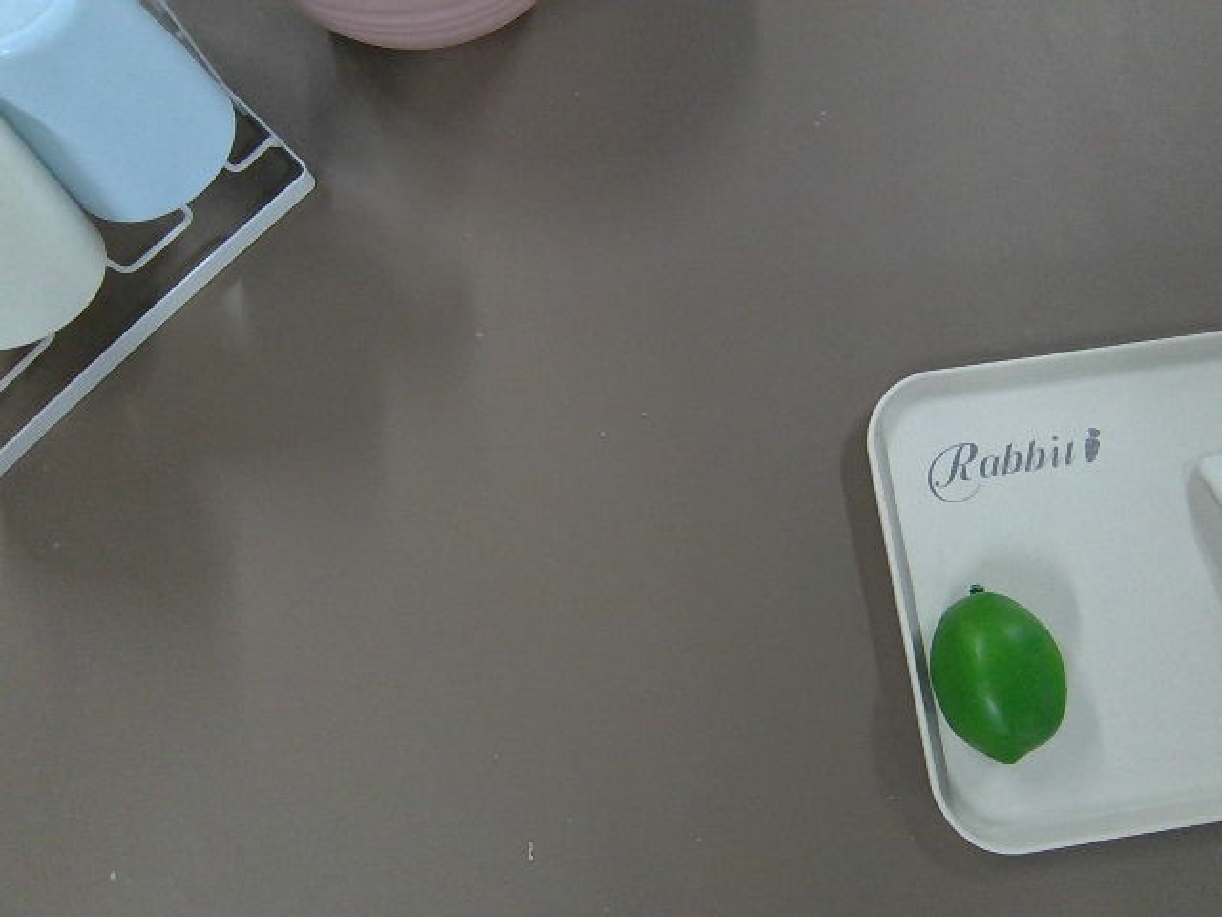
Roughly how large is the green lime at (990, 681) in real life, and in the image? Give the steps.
True size ≈ 5.8 cm
Edge pixels: (949, 723), (1045, 627)
Size in pixels = √((1045 - 949)² + (723 - 627)²) = 136 px
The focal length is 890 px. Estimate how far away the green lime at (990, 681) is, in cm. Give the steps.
Depth = focal length × true size / size in pixels = 890 × 5.8 / 136 = 38.0 cm
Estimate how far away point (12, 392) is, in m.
0.431
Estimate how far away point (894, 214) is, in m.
0.450
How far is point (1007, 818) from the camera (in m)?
0.403
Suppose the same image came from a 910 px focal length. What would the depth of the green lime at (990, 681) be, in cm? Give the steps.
Depth = focal length × true size / size in pixels = 910 × 5.8 / 136 = 38.8 cm
